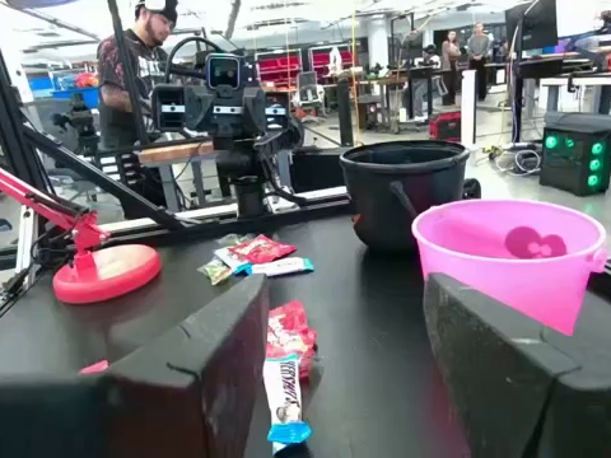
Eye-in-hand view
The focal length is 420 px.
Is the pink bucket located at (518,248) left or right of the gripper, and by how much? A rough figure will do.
right 0.20 m

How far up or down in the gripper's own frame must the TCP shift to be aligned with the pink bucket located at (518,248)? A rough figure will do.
down 0.11 m

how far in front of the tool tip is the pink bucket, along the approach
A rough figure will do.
approximately 0.28 m

